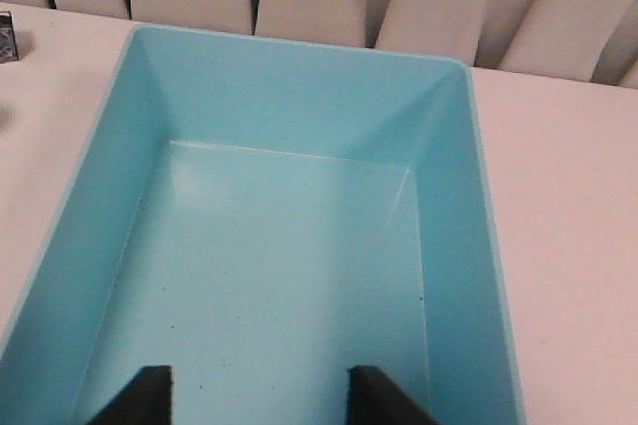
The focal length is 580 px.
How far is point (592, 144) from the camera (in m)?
0.51
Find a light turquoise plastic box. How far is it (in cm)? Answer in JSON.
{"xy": [276, 226], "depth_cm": 43.5}
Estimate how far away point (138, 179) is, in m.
0.44
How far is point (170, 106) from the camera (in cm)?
45.6
